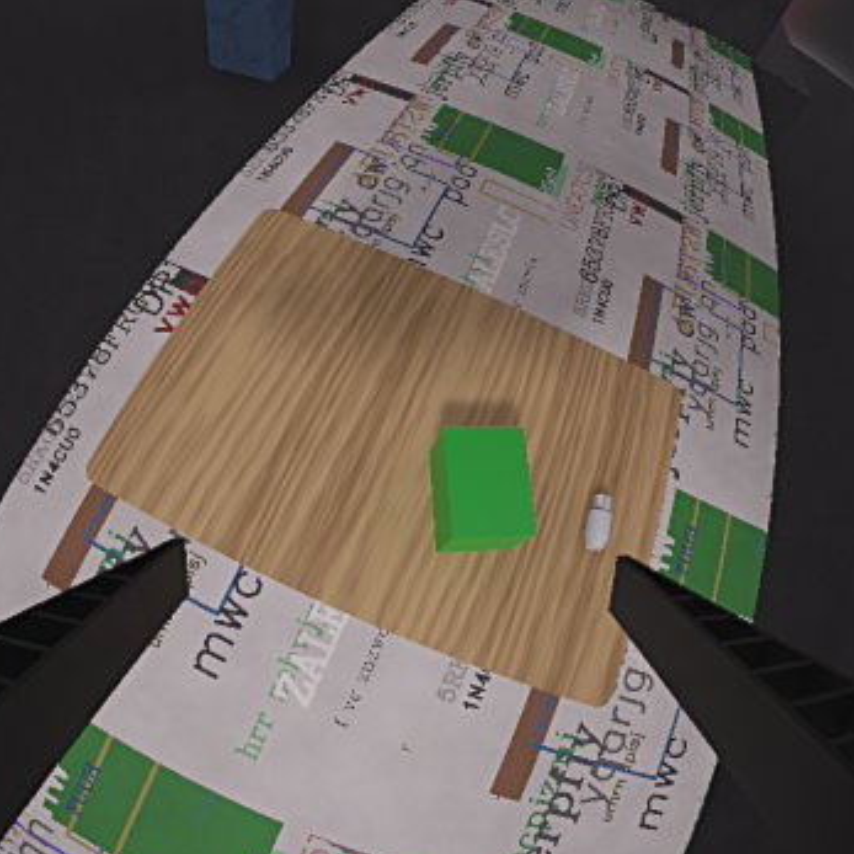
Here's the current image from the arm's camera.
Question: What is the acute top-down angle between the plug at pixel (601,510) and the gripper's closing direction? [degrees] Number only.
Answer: 75

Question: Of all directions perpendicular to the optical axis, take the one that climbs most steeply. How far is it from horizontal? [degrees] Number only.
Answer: 25

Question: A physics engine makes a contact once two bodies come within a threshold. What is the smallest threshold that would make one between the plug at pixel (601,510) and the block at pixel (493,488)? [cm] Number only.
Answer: 5

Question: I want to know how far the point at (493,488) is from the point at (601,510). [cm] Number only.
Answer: 9

